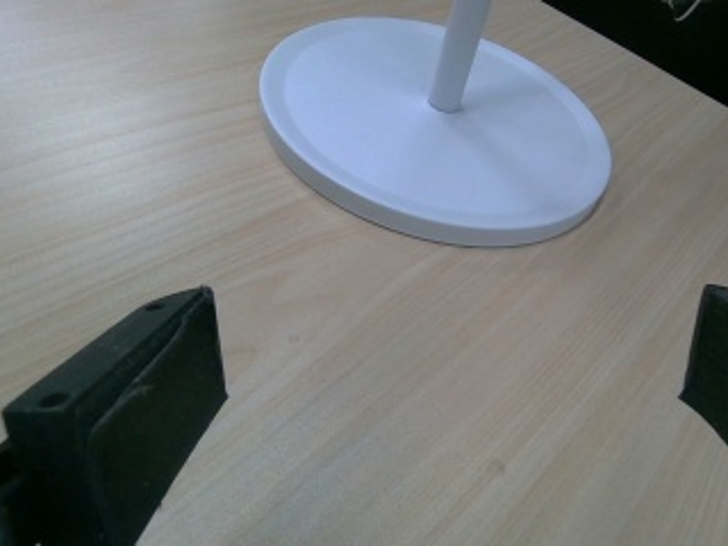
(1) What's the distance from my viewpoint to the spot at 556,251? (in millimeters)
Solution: In this image, the depth of the spot at 556,251 is roughly 238 millimeters.
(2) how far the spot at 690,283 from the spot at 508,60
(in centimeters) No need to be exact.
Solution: The direct distance between the spot at 690,283 and the spot at 508,60 works out to 19 centimeters.
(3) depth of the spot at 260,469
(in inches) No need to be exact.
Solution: From the viewpoint of this photo, the spot at 260,469 is 6 inches away.
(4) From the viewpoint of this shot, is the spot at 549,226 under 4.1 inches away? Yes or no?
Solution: no
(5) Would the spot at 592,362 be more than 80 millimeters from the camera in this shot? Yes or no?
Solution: yes
